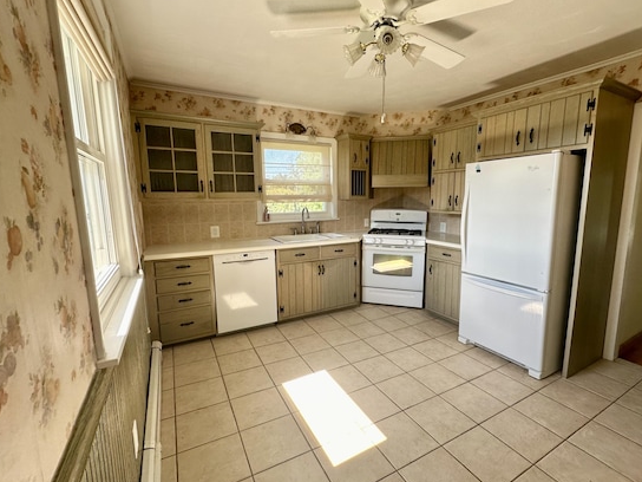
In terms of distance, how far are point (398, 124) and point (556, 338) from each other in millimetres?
3117

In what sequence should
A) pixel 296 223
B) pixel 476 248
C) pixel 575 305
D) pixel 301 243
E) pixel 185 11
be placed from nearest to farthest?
pixel 185 11 → pixel 575 305 → pixel 476 248 → pixel 301 243 → pixel 296 223

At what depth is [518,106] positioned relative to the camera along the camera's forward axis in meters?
2.47

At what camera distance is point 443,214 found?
12.9ft

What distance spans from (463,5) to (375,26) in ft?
1.53

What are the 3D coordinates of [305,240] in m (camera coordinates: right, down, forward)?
(-0.17, -0.01, 3.64)

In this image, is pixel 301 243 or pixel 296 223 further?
pixel 296 223

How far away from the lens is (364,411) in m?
2.06

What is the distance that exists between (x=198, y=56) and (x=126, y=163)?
1056 millimetres

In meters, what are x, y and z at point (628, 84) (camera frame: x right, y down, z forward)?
(2.50, -1.27, 2.34)

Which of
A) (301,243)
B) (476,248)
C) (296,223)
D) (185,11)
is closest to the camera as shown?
(185,11)

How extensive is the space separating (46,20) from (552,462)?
2.77 meters

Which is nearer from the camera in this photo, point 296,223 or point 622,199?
point 622,199

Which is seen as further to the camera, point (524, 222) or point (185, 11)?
point (524, 222)

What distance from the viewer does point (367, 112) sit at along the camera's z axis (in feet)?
13.7

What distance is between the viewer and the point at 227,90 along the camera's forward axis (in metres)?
3.31

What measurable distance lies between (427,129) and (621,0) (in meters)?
2.40

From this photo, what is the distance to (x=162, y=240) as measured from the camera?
334 cm

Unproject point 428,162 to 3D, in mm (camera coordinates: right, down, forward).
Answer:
(1397, -1004, 3862)

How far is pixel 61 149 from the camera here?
35.1 inches

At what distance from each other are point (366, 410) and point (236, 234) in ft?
7.94

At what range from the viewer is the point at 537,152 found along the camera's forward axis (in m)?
2.38

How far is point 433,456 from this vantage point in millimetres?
1678
